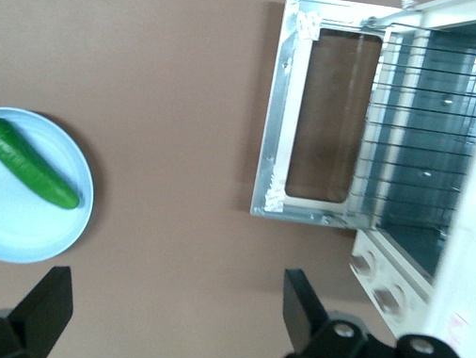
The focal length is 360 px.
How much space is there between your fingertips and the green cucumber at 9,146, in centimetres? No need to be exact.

41 cm

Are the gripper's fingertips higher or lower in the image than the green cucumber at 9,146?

lower

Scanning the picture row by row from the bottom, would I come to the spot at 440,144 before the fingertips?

no

